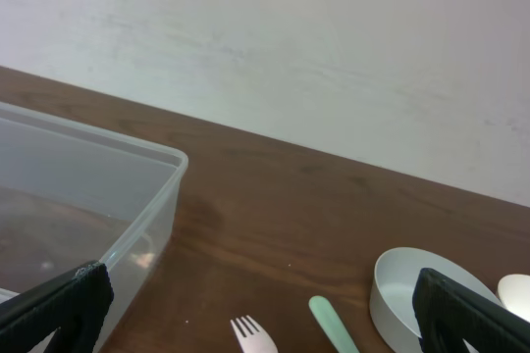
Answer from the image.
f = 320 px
For the bowl near (400,264) to be centred across the width of the image, it must move to the left.
Since the fork near (252,332) won't move, the bowl near (400,264) must go to the left in the image to meet it.
To get the fork near (252,332) to the position of the pale green spoon near (322,309), move it in camera terms 0.06 m to the right, 0.00 m up and 0.04 m forward.
